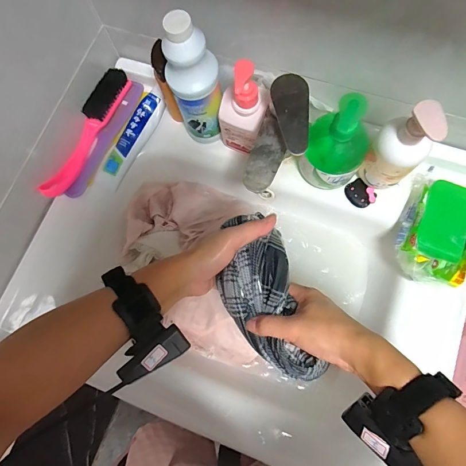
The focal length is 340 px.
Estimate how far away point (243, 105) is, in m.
0.417
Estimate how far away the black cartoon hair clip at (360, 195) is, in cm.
49.6
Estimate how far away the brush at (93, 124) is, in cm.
53.3
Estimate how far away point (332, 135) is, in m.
0.391
